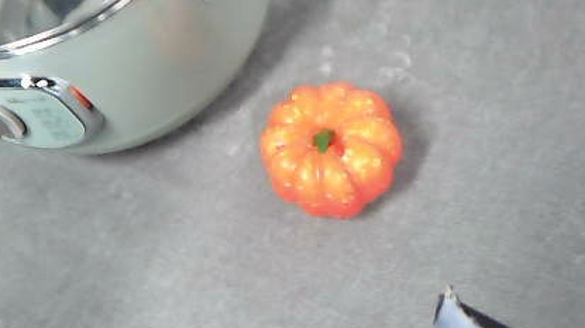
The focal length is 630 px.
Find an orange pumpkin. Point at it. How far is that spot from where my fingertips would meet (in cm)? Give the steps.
Where the fingertips would meet: pixel (215, 310), depth ~ 13.4 cm
Orange pumpkin: pixel (331, 141), depth ~ 35.8 cm
Ahead = object depth - fingertip depth = 35.8 - 13.4 = 22.4 cm
Right of the fingertips ~ 6.6 cm
Down from the fingertips ~ -5.2 cm
Distance = sqrt(ahead**2 + right**2 + down**2) = sqrt(22.4**2 + 6.6**2 + (-5.2)**2) = 23.9 cm
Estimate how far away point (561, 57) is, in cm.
39.0
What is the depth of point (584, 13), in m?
0.40
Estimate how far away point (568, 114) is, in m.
0.37
